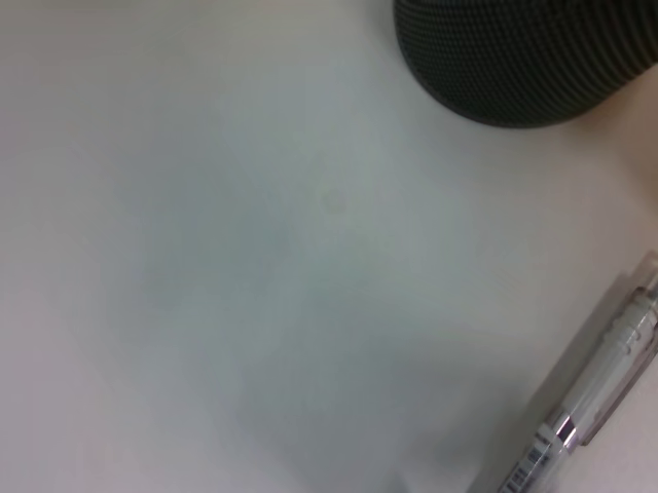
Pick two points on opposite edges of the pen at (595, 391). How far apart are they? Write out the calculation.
Actual size ≈ 1.4 cm
Endpoints: (577, 378), (616, 405)
Apparent size = √((616 − 577)² + (405 − 378)²) = 47 px
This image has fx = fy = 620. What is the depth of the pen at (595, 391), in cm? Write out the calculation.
Distance = focal length × actual size ÷ apparent size = 620 × 1.4 ÷ 47 = 18.5 cm
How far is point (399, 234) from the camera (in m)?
0.20
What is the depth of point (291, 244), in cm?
19.7
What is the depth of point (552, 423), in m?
0.19
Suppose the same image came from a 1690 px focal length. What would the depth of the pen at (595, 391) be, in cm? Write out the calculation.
Distance = focal length × actual size ÷ apparent size = 1690 × 1.4 ÷ 47 = 50.3 cm
